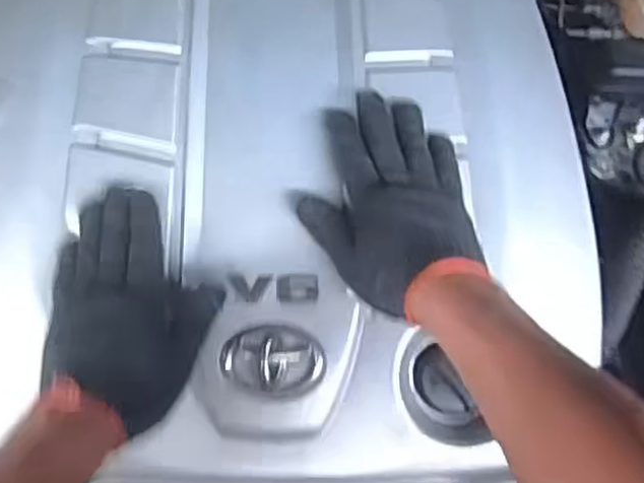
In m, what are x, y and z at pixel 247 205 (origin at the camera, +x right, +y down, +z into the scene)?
(-0.065, -0.032, 0.597)

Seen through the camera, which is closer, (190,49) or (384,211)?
(384,211)

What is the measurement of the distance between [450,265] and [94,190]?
29.0 cm

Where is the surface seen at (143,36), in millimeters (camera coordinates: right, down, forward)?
(-160, -185, 602)

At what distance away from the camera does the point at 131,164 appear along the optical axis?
581 mm

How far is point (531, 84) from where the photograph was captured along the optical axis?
683mm

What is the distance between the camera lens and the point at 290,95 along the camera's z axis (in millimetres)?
617

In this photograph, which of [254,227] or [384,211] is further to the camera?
[254,227]

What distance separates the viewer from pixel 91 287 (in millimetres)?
524

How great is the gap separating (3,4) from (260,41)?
0.792 ft

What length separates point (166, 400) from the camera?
0.486 meters

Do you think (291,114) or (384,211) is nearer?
(384,211)

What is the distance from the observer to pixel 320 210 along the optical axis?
22.82 inches

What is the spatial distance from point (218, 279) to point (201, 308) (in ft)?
0.202

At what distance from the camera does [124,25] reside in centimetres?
60.2

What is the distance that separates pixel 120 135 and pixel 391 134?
233 millimetres

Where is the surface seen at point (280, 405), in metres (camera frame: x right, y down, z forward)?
(-0.036, 0.129, 0.589)

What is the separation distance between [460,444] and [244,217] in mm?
255

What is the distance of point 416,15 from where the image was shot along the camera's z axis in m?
0.659

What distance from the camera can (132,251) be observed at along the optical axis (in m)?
0.540

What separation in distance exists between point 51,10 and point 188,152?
0.606ft
